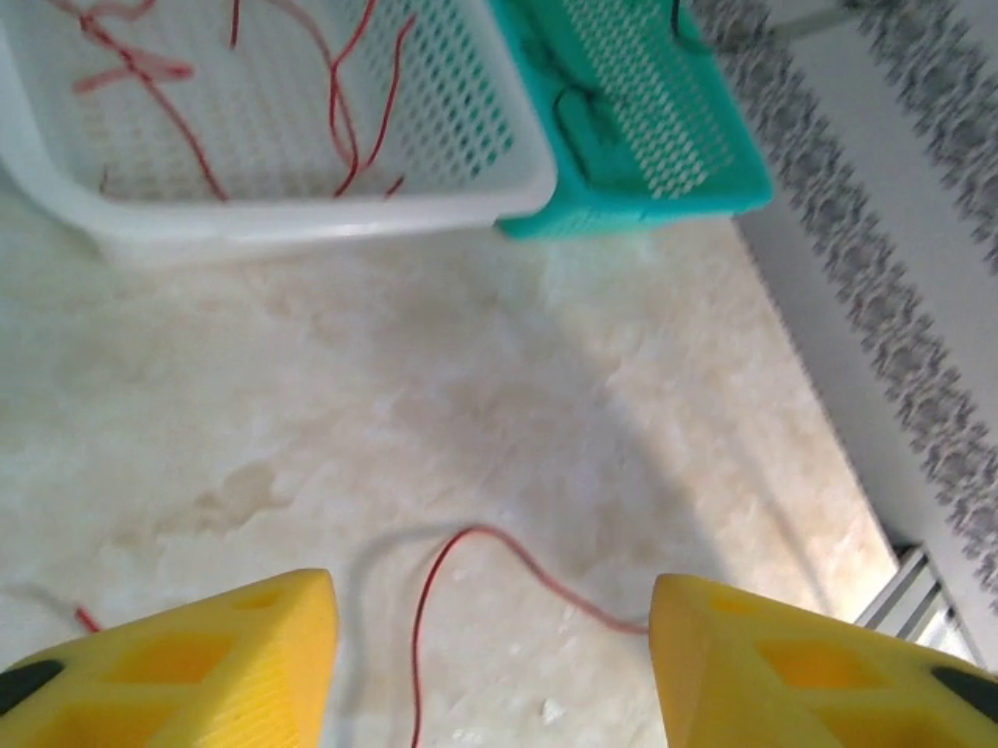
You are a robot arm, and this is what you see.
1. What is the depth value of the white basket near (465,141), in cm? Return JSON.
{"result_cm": 38.0}
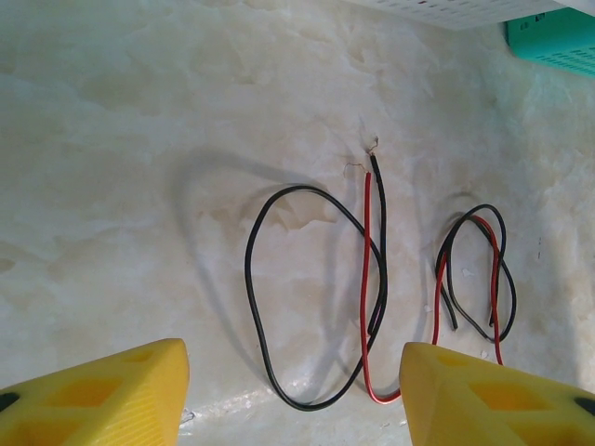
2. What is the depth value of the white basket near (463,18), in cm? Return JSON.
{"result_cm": 25.0}
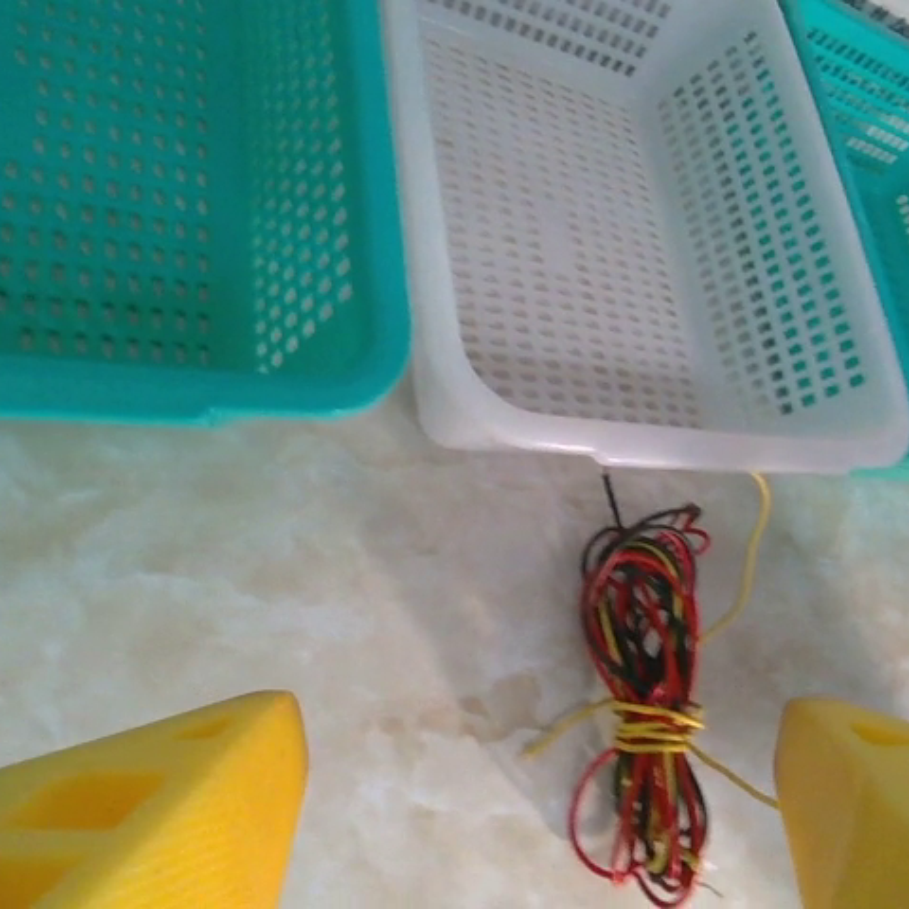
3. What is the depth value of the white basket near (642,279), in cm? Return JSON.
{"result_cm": 46.1}
